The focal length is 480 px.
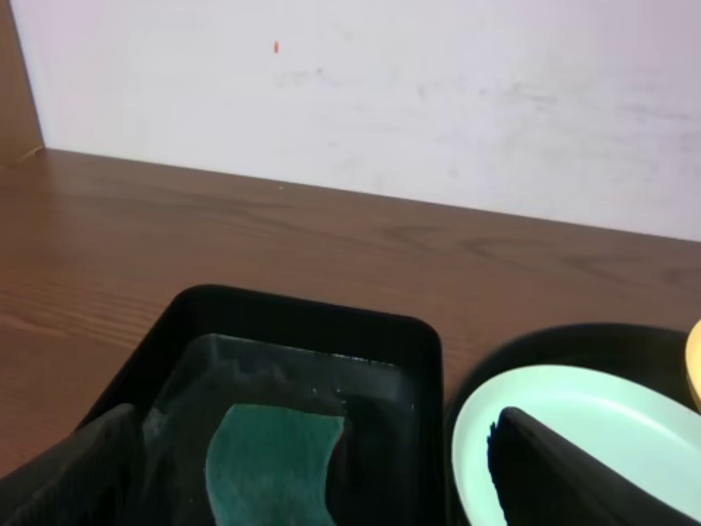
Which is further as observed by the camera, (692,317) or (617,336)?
(692,317)

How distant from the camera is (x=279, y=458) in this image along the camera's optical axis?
9.59 inches

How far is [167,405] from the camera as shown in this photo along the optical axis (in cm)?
29.8

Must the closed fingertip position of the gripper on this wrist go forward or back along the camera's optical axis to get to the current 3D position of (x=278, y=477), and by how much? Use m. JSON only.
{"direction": "forward", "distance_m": 0.141}

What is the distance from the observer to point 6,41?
0.570m

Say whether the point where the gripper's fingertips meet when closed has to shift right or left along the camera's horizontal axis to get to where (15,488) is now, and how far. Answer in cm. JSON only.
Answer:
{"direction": "left", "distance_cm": 3.6}

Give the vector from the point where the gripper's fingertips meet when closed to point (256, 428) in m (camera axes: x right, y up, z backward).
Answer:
(-0.044, -0.057, -0.162)

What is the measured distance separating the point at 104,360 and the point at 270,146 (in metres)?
0.370

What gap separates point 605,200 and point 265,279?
1.385 feet

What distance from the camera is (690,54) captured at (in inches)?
19.77

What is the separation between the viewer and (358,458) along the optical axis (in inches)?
11.05

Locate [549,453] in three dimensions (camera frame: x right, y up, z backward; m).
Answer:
(0.031, -0.030, -0.076)

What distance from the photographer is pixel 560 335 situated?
385mm

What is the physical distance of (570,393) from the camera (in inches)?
12.94

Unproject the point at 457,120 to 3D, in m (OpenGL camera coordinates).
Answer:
(0.124, 0.167, -0.564)

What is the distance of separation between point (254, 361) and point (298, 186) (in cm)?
33.4

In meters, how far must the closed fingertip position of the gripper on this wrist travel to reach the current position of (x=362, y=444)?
0.209

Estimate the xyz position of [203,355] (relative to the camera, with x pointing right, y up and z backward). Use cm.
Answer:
(-10.8, -6.8, -34.0)

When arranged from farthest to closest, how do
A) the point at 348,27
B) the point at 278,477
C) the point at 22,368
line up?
1. the point at 348,27
2. the point at 22,368
3. the point at 278,477

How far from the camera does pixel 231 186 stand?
0.609 metres

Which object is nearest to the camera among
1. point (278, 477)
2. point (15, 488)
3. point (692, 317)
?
point (15, 488)

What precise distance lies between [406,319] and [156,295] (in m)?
0.215

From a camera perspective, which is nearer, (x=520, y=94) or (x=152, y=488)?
(x=152, y=488)

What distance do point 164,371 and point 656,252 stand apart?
1.765 feet

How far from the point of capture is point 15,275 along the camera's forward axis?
40.2 cm

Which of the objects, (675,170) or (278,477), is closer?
(278,477)

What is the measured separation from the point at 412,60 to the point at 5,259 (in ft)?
1.535
